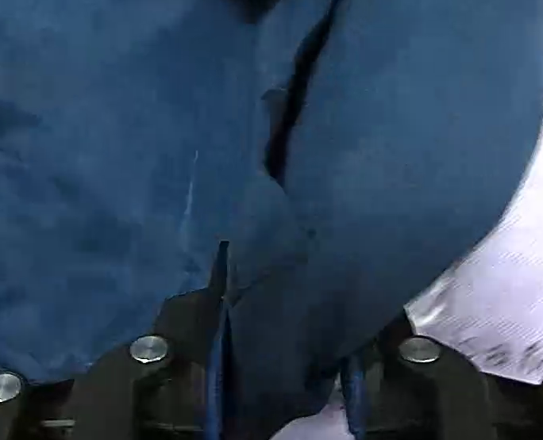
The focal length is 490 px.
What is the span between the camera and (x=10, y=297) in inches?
7.84

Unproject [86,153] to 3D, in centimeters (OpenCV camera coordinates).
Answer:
(-7.6, -2.6, 19.1)

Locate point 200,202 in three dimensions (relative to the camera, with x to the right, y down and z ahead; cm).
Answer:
(-2.7, -0.6, 18.4)

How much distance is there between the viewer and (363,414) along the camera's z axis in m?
0.078

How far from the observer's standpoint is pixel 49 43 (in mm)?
190

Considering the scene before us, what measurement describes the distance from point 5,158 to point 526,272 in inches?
9.17

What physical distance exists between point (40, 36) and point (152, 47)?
0.185 feet

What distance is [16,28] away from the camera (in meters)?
0.190

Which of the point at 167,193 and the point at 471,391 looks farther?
the point at 167,193

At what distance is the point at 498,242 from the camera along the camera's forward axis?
18.8 cm

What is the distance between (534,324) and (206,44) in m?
0.181

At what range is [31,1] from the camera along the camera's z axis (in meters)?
0.189

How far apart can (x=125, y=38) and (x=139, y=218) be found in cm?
7.5

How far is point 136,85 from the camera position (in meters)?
0.187

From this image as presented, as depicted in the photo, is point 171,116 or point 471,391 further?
point 171,116

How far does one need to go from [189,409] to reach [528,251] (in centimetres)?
16.3

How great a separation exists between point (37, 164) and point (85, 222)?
1.36 inches

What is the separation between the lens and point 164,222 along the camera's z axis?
0.188 m

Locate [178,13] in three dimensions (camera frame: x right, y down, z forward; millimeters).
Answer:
(-38, -82, 182)

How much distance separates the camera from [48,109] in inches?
7.57
